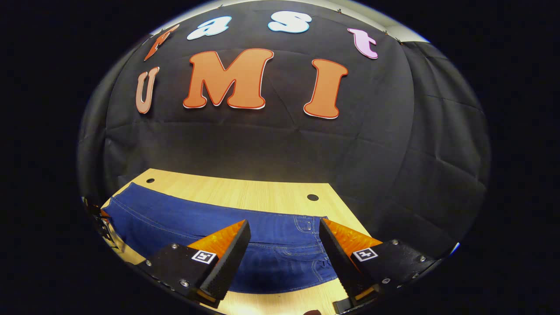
<question>Pixel 304,117: more than 1 meter from the lens or not? True or false?</question>
<answer>False</answer>
<question>Depth estimate for pixel 318,241, please. Answer in m.</question>
<answer>0.328 meters</answer>
<question>How far from the camera would you say pixel 286,188 is (m)?</question>
<answer>0.621 meters</answer>
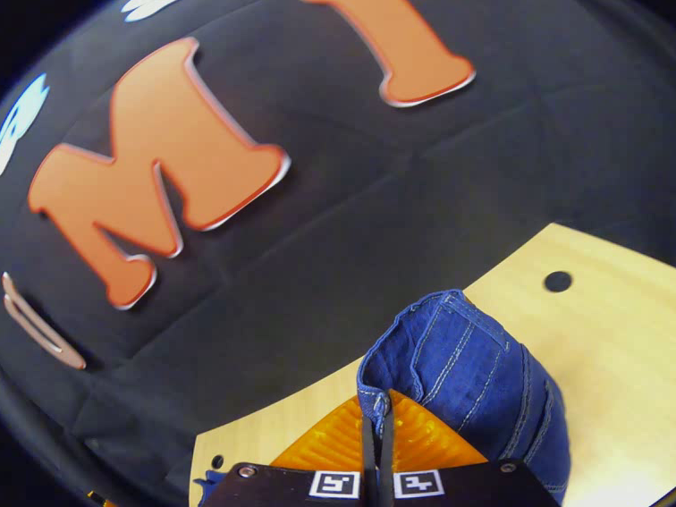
<question>Pixel 190,431: more than 1 meter from the lens or not? True or false?</question>
<answer>False</answer>
<question>Depth estimate for pixel 240,270, please. Answer in m.</question>
<answer>0.405 meters</answer>
<question>How far from the camera would you say pixel 248,372 is (m)?</question>
<answer>0.497 meters</answer>
